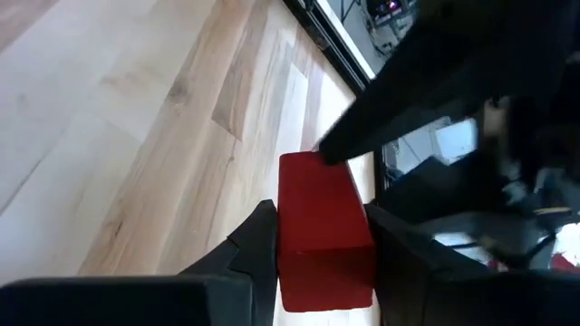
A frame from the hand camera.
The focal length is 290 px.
How far does the long red plastic block at column 319, row 229 lie from the point of view of this shot? (Unit: centimetres)
Around 10 cm

Say the depth of the spot at pixel column 90, row 205. (Unit: centimetres)
Around 18 cm

For this image, determine the depth of the spot at pixel column 290, row 59. (Unit: centimetres)
Around 44 cm

